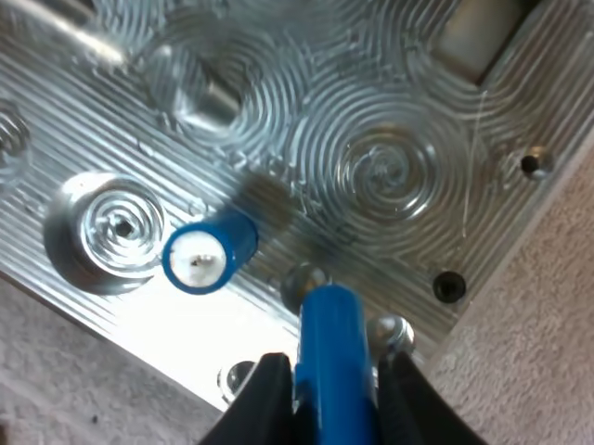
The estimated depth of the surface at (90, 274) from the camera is 18.7 centimetres.
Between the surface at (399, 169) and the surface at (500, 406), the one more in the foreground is the surface at (399, 169).
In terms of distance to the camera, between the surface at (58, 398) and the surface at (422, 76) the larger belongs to the surface at (58, 398).
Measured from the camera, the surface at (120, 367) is 24.8 centimetres away.
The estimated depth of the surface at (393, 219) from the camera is 18.1 centimetres.
